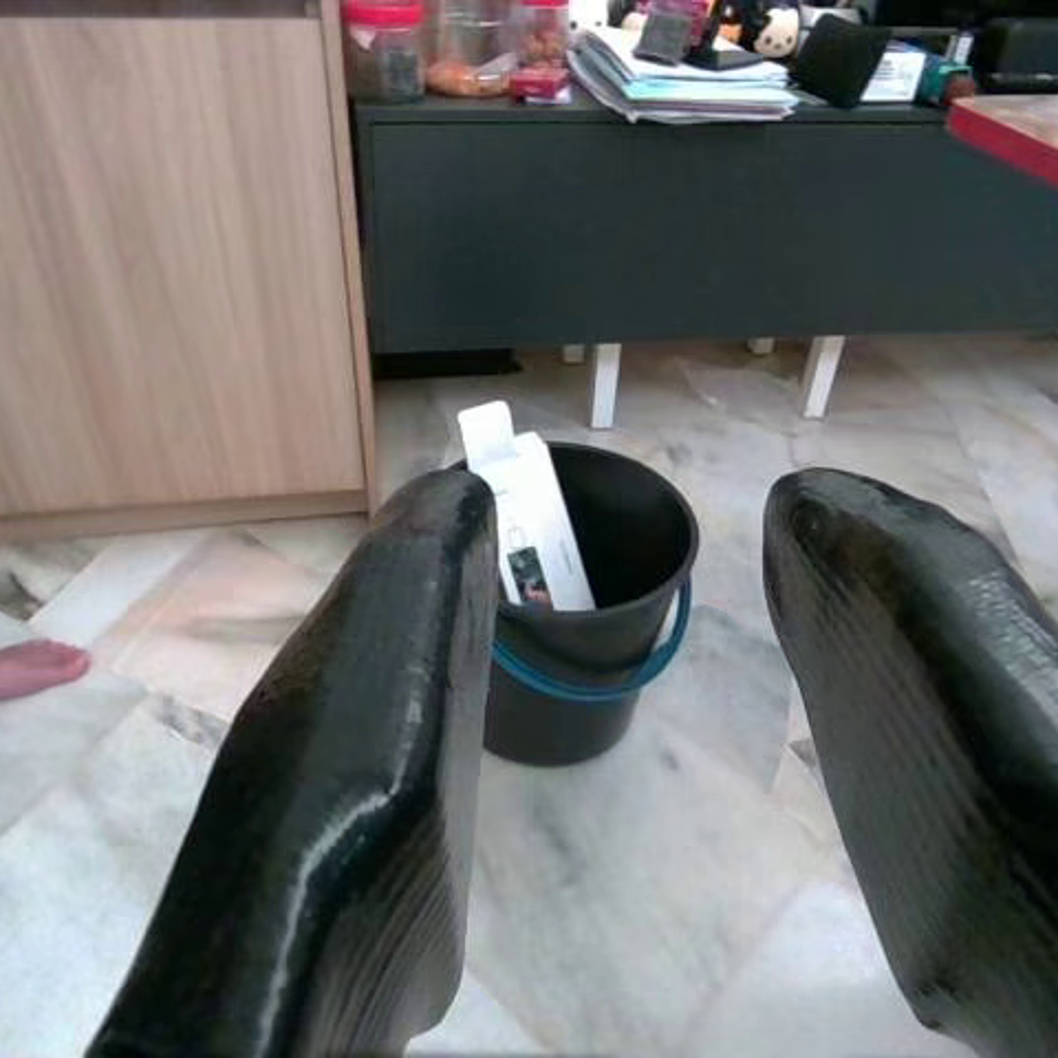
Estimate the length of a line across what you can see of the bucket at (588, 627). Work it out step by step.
Physical size ≈ 35.4 cm
Edges: (545, 766), (641, 463)
Size in pixels = √((641 − 545)² + (766 − 463)²) = 318 px
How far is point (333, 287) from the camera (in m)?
1.08
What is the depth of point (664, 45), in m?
1.14
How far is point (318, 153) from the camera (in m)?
0.99
